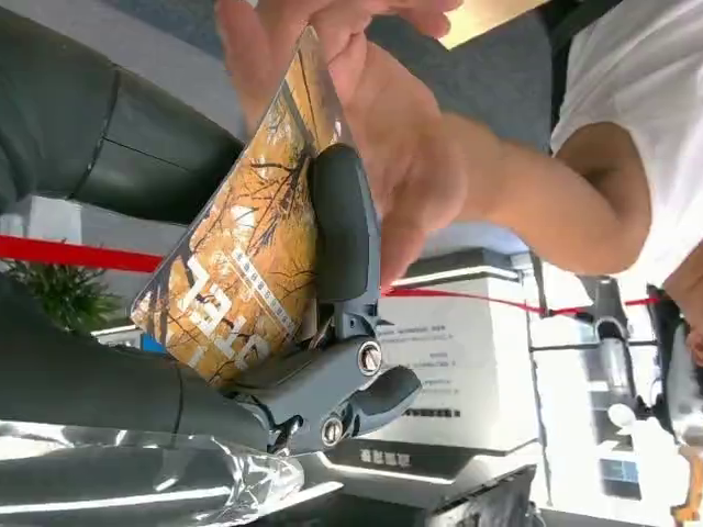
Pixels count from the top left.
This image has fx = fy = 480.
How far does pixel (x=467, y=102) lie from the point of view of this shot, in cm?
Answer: From the lens, pixel (x=467, y=102) is about 225 cm away.
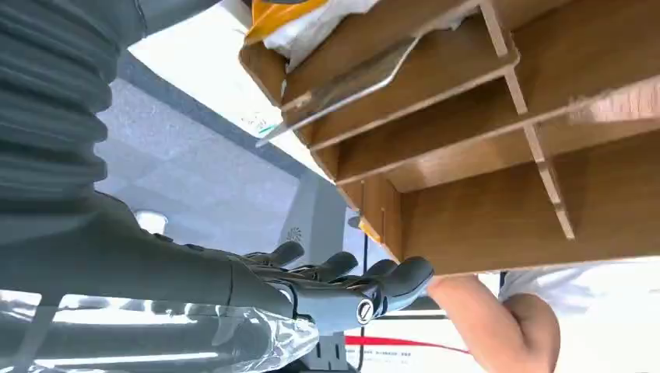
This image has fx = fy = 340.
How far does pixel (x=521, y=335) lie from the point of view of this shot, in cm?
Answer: From the lens, pixel (x=521, y=335) is about 65 cm away.
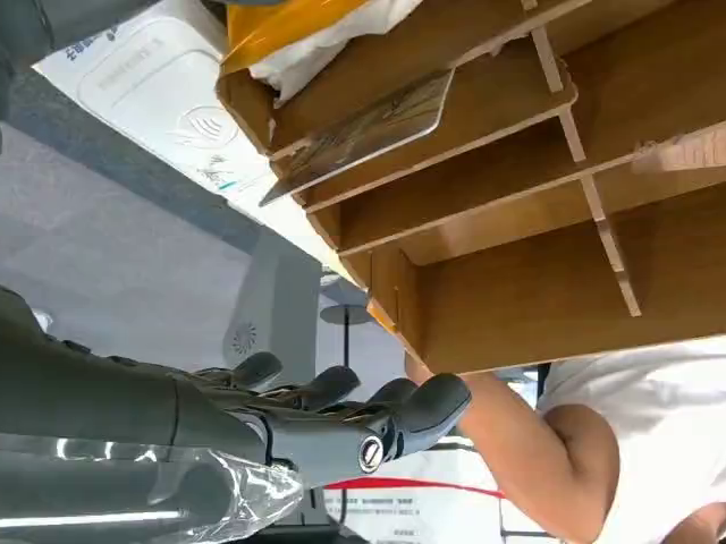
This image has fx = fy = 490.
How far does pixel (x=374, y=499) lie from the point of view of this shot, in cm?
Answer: From the lens, pixel (x=374, y=499) is about 528 cm away.
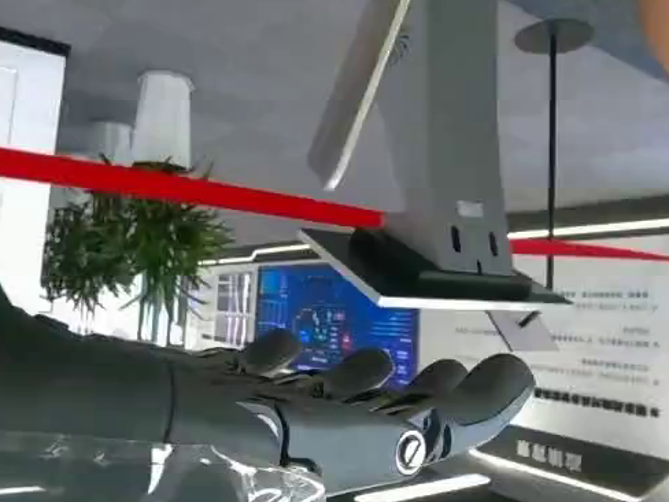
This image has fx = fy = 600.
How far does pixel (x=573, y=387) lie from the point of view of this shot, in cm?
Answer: From the lens, pixel (x=573, y=387) is about 511 cm away.
